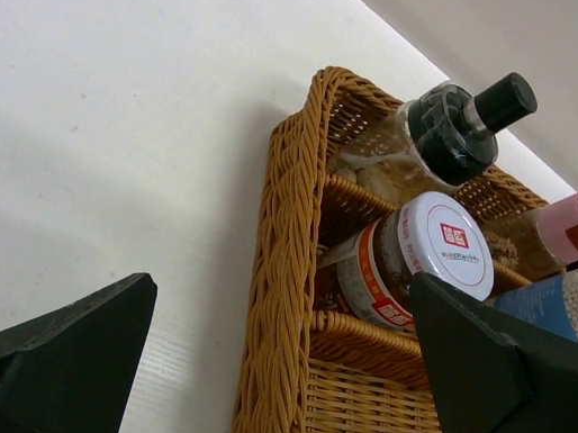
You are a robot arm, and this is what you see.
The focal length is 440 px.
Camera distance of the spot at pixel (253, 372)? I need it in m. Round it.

0.22 meters

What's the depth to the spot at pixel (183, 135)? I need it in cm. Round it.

29 centimeters

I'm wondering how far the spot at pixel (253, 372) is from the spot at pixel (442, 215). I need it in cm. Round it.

13 centimeters

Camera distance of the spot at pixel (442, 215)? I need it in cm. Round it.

22 centimeters

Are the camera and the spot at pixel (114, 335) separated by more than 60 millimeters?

Yes

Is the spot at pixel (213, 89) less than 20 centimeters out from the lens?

No

